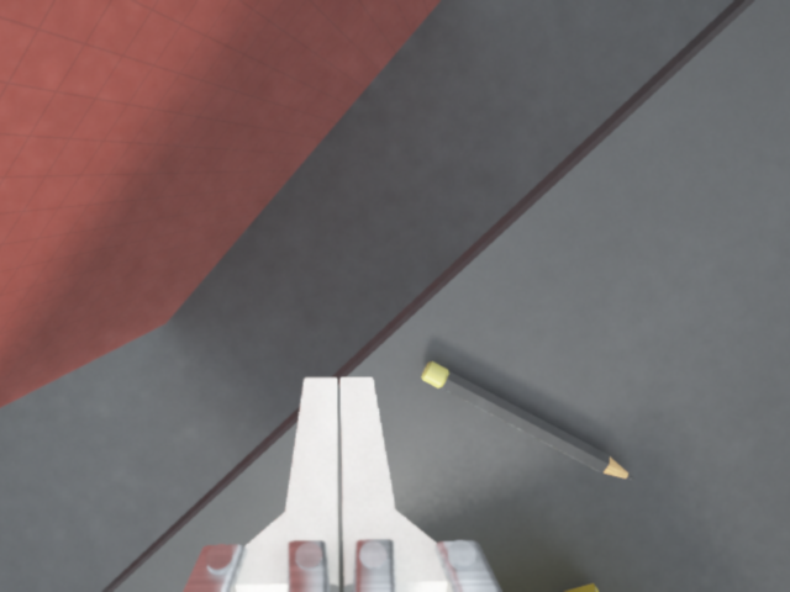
From the end effector fingertips to the pencil located at (522, 421) it is 4.5 inches.
The gap from the gripper tips to the spot at pixel (760, 588) is around 8.5 inches.
The distance separating the spot at pixel (448, 498) from the fingertips is 5.4 inches.
